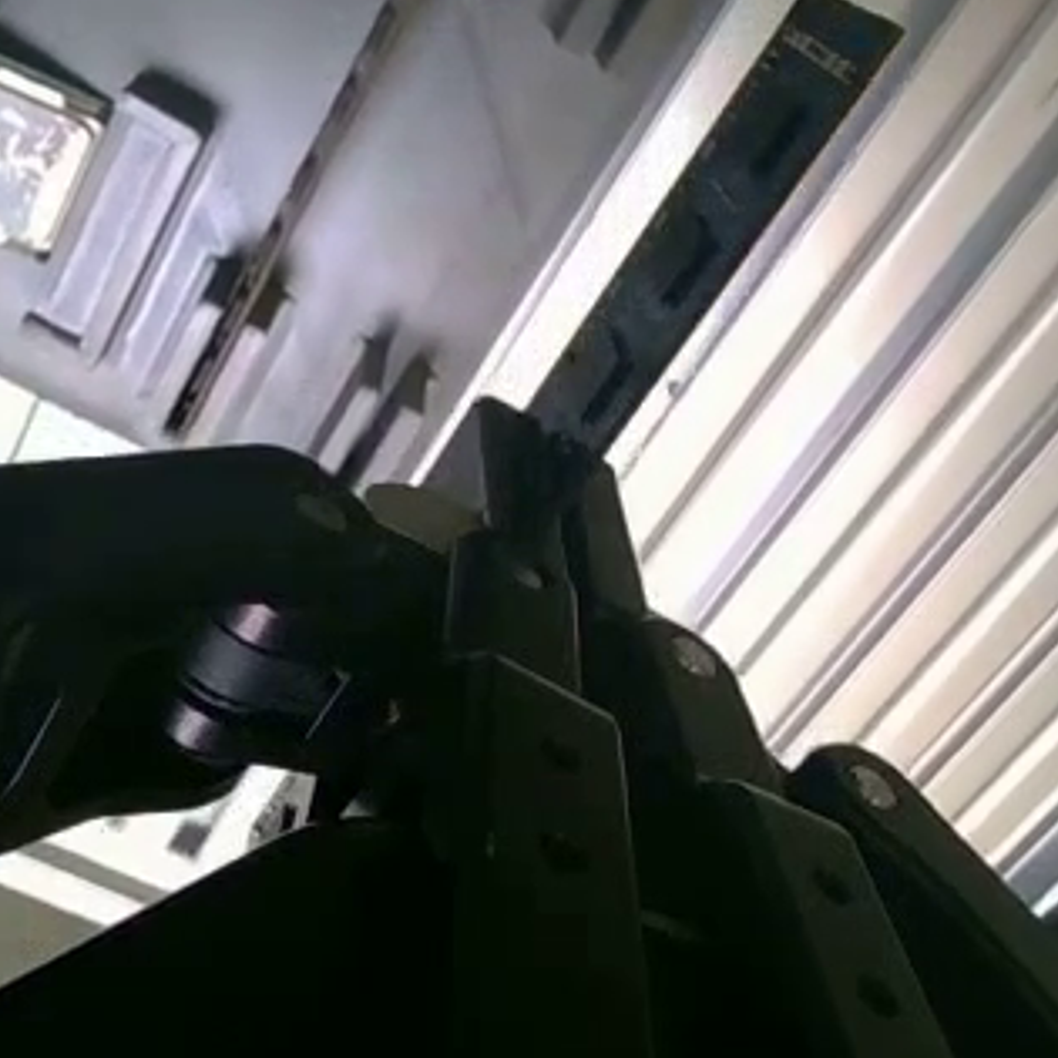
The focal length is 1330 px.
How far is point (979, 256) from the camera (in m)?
0.285
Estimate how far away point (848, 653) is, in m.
0.335
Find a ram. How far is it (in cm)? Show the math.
Location: (747, 172)
Edges: (569, 438), (856, 8)
Apparent size = √((856 - 569)² + (438 - 8)²) = 517 px
True size ≈ 5.3 cm
Distance from the camera = focal length × true size / apparent size = 1330 × 5.3 / 517 = 13.6 cm
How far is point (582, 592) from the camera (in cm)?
13.0
